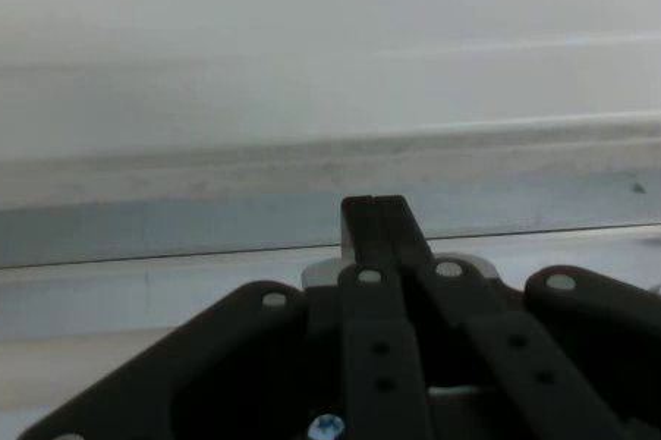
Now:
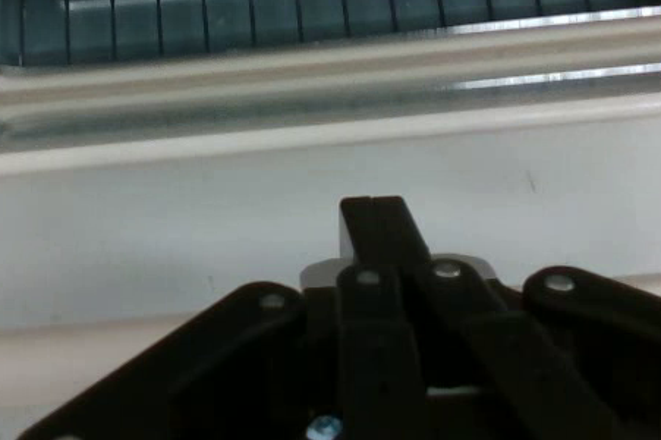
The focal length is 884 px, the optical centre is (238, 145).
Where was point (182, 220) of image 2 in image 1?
hidden
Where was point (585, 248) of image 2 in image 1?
hidden
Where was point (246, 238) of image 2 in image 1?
hidden
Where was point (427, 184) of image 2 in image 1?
hidden
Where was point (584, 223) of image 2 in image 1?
hidden
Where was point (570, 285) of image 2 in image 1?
on the gripper
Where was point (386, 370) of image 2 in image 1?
on the gripper
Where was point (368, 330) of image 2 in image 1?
on the gripper
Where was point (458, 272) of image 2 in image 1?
on the gripper
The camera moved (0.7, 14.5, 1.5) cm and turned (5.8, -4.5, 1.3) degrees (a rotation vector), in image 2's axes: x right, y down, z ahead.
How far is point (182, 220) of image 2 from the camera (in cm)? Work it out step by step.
Match in image 1: hidden, so can't triangulate
Depth by eye ~ 47.5 cm
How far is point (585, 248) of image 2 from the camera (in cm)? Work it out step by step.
Match in image 1: hidden, so can't triangulate
Depth by eye ~ 45.5 cm
